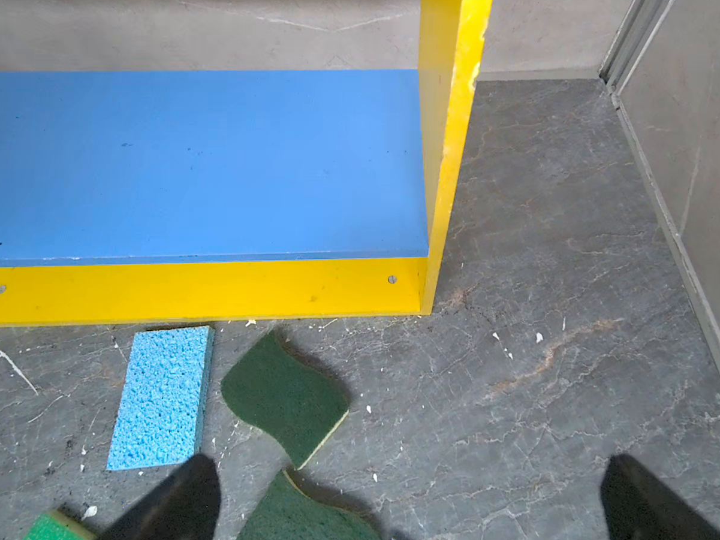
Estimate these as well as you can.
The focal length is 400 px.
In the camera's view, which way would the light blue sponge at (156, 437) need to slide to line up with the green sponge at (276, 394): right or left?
right
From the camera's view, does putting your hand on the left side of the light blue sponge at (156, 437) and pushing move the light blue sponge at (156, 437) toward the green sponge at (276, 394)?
yes
